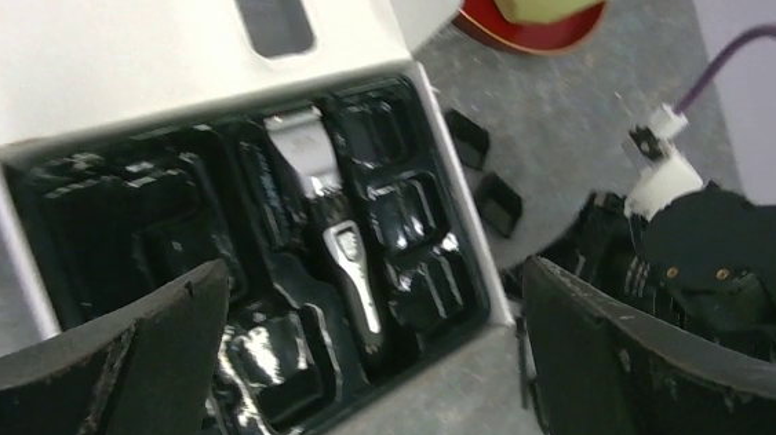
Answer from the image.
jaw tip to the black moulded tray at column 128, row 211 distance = 20.1 centimeters
